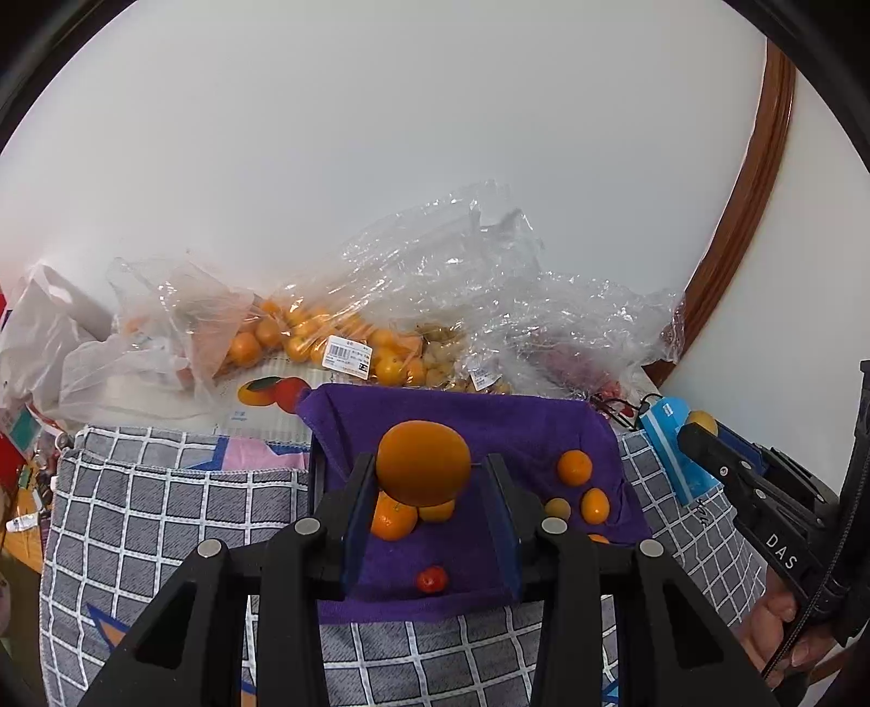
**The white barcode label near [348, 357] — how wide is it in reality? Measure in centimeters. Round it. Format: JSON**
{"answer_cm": 4}

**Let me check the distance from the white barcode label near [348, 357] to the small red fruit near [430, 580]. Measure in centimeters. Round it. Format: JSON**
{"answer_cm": 24}

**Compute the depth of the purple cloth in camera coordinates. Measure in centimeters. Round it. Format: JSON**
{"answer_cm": 31}

